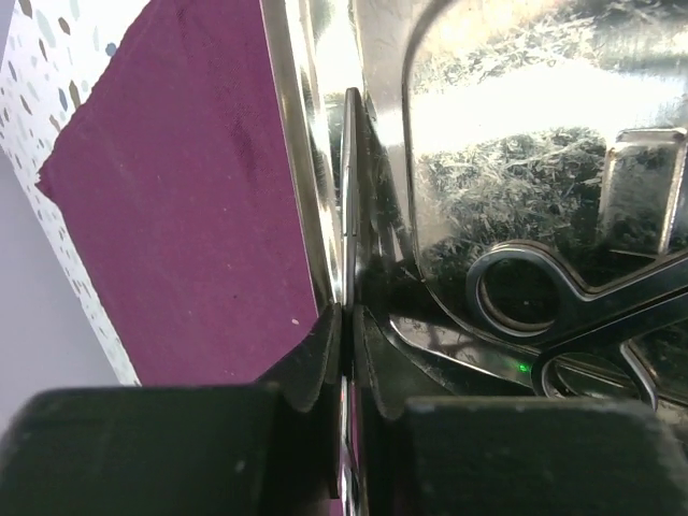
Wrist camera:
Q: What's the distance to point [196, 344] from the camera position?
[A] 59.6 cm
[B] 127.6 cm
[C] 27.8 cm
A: C
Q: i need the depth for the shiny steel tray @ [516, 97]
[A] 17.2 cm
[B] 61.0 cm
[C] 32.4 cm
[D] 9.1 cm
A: D
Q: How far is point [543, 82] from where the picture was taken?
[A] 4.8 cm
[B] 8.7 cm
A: B
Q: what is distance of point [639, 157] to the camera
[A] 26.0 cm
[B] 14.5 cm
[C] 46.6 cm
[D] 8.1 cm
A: D
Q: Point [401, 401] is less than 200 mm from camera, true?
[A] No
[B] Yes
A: B
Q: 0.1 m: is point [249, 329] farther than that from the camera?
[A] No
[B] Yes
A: B
